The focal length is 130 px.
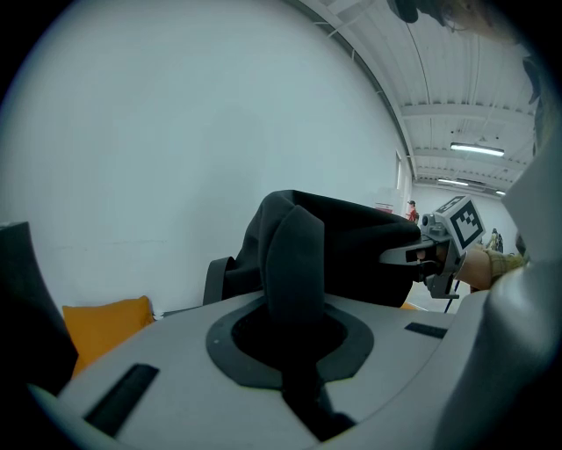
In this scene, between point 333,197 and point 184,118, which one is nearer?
point 184,118

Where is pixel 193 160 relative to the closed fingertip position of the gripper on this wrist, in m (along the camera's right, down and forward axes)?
(-0.282, -0.253, 0.233)

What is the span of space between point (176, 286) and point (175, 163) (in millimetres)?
413

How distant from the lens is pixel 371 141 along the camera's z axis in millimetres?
1004

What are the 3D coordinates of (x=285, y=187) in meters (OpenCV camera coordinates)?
(0.015, -0.162, 0.564)

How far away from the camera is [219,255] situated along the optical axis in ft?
1.49

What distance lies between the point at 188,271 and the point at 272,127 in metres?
0.63

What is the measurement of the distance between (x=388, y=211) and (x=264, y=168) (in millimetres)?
1133

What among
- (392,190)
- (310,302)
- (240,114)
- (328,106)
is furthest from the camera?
(392,190)

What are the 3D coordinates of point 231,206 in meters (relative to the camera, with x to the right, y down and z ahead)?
(-0.179, -0.063, 0.447)

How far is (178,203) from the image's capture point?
1.132 feet

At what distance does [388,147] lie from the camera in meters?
1.38

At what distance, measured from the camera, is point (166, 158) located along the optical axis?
0.29 m

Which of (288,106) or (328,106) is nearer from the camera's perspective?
(288,106)

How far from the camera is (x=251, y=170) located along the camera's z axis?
1.513ft

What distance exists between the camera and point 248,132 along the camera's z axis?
41.8 cm

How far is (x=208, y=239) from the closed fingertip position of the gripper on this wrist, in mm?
407

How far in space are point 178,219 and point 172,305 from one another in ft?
1.10

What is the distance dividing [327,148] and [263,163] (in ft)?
1.40

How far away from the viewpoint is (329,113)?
63.1 centimetres

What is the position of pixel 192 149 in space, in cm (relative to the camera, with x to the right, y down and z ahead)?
(-27.7, -23.2, 33.3)

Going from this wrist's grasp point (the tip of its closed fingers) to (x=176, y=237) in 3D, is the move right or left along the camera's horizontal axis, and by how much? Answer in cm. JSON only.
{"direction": "left", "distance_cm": 34.7}

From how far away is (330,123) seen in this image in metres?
0.65

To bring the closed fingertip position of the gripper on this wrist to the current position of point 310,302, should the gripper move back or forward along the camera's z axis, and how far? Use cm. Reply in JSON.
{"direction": "back", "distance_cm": 3.5}

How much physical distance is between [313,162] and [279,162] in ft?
0.67

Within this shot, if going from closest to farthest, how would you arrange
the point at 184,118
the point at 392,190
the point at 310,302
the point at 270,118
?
the point at 310,302, the point at 184,118, the point at 270,118, the point at 392,190

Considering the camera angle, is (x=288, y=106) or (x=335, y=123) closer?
(x=288, y=106)
